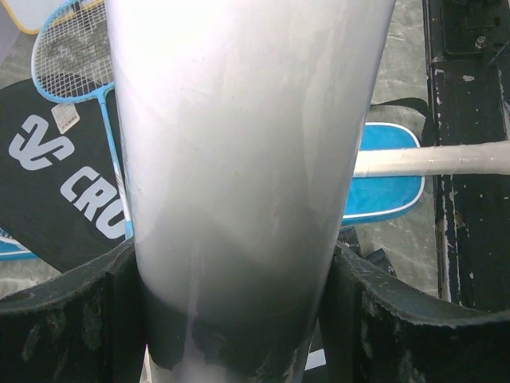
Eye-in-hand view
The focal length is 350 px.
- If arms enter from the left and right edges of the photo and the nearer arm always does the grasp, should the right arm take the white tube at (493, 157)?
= yes
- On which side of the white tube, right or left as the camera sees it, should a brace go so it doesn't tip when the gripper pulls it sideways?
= left
